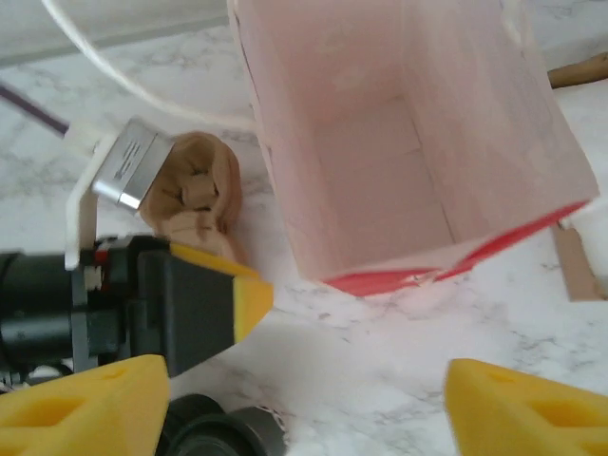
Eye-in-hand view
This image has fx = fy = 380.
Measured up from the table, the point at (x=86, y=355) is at 0.265 metres.
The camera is 0.403 metres above the table.
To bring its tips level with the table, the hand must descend 0.307 metres.
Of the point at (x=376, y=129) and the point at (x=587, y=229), the point at (x=587, y=229) is higher.
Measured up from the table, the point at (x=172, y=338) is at 0.239 metres.
